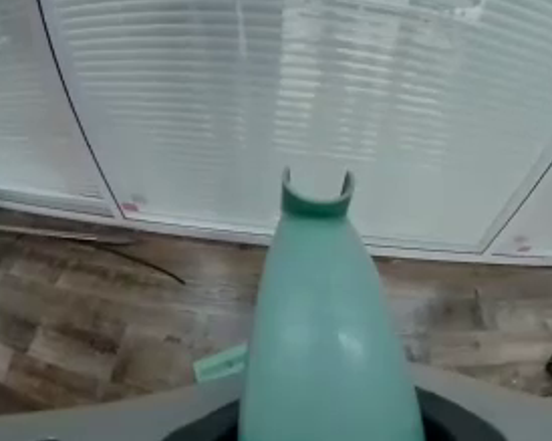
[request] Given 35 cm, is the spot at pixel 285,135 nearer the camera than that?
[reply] no
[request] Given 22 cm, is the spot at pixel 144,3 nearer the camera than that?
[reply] no
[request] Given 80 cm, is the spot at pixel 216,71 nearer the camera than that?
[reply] yes
